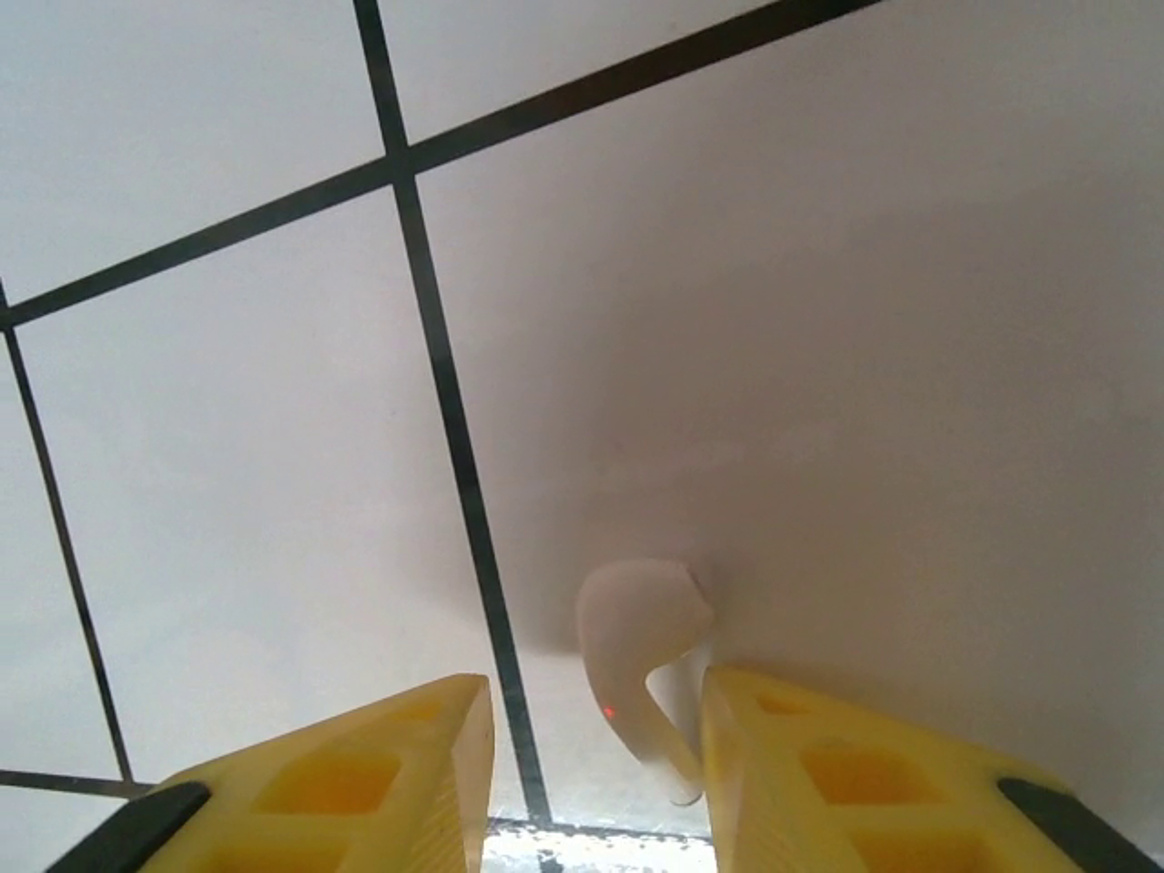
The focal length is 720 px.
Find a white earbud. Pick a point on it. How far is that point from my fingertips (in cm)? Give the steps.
Where the fingertips would meet: at (597, 709), depth ~ 9.3 cm
White earbud: at (644, 613), depth ~ 9.2 cm
Forward = object depth - fingertip depth = 9.2 - 9.3 = -0.1 cm
Right of the fingertips ~ 0.6 cm
Down from the fingertips ~ -1.3 cm
Straight-line distance = sqrt(forward**2 + right**2 + down**2) = sqrt((-0.1)**2 + 0.6**2 + (-1.3)**2) = 1.4 cm
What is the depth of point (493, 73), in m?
0.09
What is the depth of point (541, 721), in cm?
10.5
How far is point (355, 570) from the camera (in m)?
0.12
